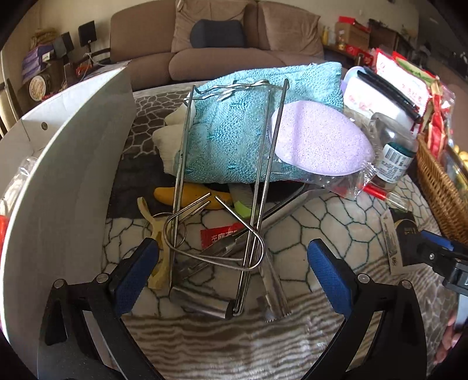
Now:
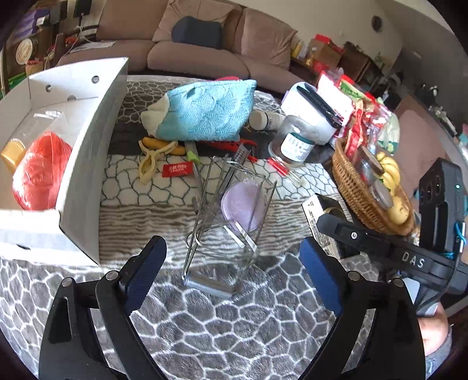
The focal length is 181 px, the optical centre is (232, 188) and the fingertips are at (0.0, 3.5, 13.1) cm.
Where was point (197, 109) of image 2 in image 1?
[243, 121]
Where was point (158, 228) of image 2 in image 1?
[199, 357]
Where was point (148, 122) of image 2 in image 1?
[161, 150]
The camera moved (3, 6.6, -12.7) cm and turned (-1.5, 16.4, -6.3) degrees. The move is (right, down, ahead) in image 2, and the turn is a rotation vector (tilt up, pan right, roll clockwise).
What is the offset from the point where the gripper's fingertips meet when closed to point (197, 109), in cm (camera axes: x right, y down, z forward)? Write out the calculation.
Match in image 1: (243, 121)
Lens distortion: small
With the camera's turn undone = (243, 121) rotated by (1.5, -16.4, 6.3) degrees = (198, 113)
Shift in y = 113 − 109 = 4 px, too small to triangulate
Depth by eye ≈ 26.6 cm
Right of the camera ≈ -5.6 cm
Down from the camera ≈ -12.6 cm
From the fingertips = (right, down, depth) − fingertips = (-5.6, -12.6, 26.6) − (0.0, 3.5, 13.1) = (-5.6, -16.1, 13.5) cm
Would the fingertips close on that exact spot? no
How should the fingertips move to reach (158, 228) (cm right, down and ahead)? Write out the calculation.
Match in image 1: (199, 357)
Lens distortion: too large to triangulate
Depth by eye ≈ 20.3 cm
Right of the camera ≈ -9.0 cm
Down from the camera ≈ 4.9 cm
From the fingertips = (right, down, depth) − fingertips = (-9.0, 4.9, 20.3) − (0.0, 3.5, 13.1) = (-9.0, 1.4, 7.2) cm
Would the fingertips close on that exact spot? no
